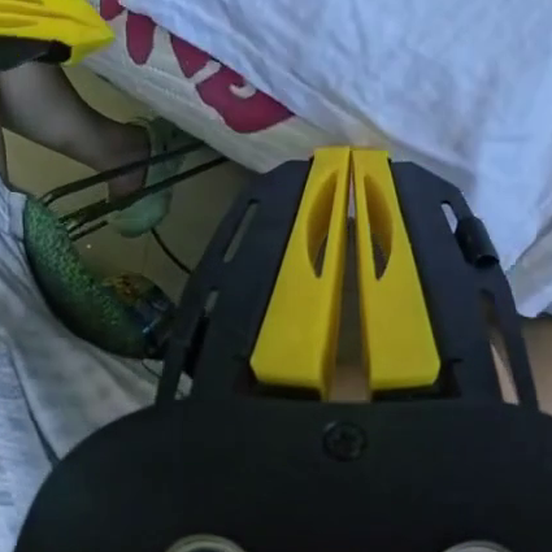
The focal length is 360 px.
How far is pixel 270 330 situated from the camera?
0.242 feet

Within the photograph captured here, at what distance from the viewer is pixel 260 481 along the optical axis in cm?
5.2

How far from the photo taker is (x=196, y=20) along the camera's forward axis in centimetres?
14.4

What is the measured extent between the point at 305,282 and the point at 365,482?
43mm

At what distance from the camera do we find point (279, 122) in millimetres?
158

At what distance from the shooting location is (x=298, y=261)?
0.272 ft

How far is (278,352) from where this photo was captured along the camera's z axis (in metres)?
0.071

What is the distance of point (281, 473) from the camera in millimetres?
53

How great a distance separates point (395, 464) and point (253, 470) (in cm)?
2.0

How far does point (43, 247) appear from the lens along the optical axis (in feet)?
1.122

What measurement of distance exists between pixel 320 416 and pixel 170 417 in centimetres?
2.4

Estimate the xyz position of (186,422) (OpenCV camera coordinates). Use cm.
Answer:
(-1.5, 2.4, 5.9)

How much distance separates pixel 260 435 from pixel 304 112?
0.135 m

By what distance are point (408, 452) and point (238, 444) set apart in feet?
0.083

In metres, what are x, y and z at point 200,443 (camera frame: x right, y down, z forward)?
(-0.012, 0.027, 0.057)

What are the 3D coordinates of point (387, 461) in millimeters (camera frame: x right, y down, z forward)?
(15, 28, 51)

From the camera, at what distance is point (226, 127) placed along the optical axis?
0.175 m
